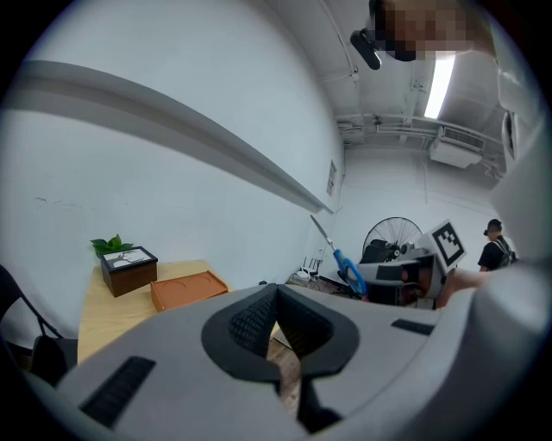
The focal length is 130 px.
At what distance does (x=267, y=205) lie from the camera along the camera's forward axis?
1.191 m

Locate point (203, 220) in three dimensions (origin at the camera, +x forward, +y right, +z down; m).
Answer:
(0.733, -0.449, -0.003)

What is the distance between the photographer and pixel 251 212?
1.042 meters

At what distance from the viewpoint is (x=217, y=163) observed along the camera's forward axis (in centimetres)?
72.8

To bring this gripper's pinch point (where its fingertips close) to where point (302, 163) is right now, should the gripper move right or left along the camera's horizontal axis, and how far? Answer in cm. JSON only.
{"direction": "right", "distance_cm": 25.7}

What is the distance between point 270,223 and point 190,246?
0.756 metres

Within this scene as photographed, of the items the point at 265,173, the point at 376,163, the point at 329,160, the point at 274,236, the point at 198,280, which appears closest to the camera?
the point at 198,280

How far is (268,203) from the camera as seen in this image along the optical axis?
3.934ft

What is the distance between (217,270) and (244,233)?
34.6 centimetres

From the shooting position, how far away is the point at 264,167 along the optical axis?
103.3cm

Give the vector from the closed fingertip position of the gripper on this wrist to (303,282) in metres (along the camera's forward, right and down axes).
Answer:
(1.666, 0.380, 0.850)

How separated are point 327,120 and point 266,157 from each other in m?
1.735

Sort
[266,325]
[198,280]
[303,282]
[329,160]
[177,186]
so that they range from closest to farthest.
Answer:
[266,325]
[198,280]
[177,186]
[303,282]
[329,160]

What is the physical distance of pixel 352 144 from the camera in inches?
108.82

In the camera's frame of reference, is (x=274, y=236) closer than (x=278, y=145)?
No

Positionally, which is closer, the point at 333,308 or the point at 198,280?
the point at 333,308

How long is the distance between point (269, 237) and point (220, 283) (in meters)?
0.860

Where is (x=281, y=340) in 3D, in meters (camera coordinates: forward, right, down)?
(1.003, 0.049, 1.181)

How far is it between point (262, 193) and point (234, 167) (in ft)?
1.149

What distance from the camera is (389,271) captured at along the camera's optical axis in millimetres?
136

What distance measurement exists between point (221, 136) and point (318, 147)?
4.460 feet

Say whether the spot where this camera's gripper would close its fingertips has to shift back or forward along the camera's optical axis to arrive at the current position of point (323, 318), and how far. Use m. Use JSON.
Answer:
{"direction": "back", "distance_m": 0.055}

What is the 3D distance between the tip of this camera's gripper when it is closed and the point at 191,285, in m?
0.483

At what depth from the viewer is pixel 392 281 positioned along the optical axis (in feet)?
0.429

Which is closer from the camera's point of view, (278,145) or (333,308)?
(333,308)

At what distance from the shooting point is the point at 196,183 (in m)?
0.654

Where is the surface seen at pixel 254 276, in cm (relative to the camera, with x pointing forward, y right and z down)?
(123.6, -22.7, 56.0)
